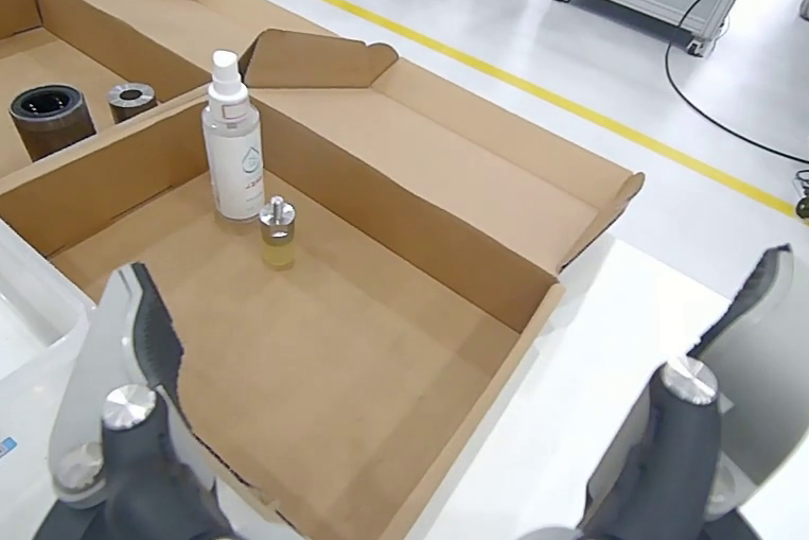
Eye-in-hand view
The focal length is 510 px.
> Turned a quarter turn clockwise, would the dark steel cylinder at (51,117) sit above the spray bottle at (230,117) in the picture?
yes
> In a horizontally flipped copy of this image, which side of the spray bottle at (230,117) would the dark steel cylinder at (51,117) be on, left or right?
right
